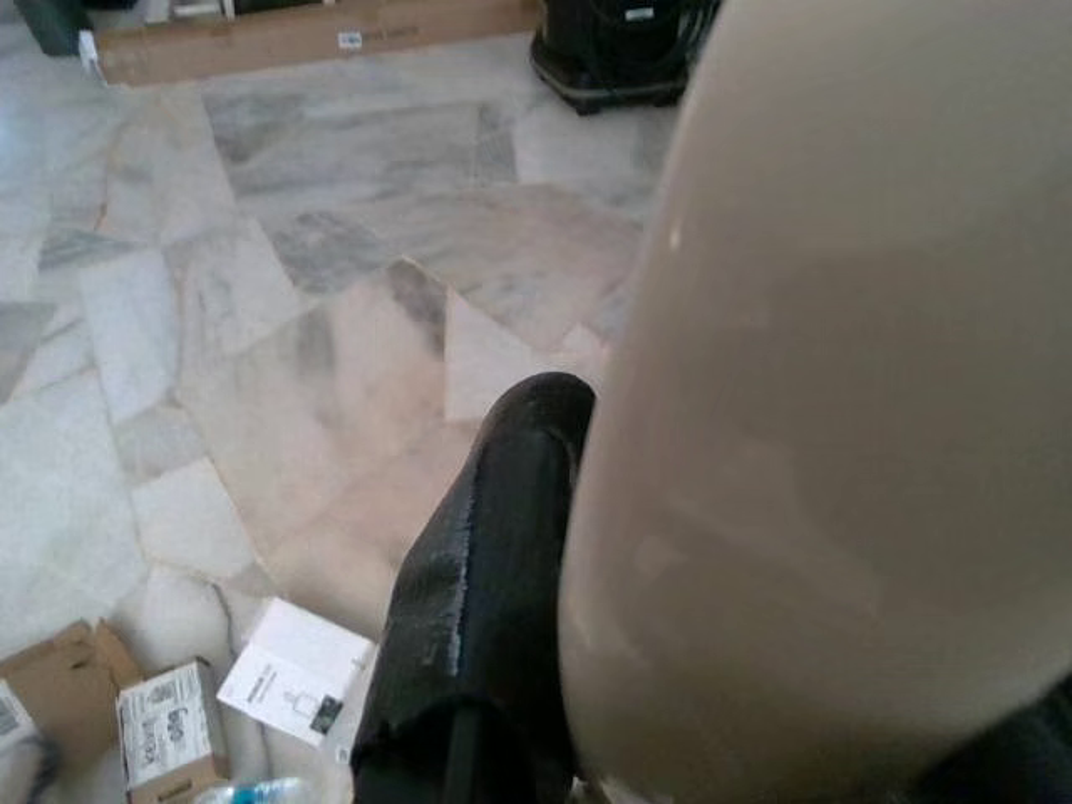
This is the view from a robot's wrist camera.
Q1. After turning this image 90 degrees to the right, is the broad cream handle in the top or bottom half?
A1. bottom

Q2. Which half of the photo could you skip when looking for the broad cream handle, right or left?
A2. left

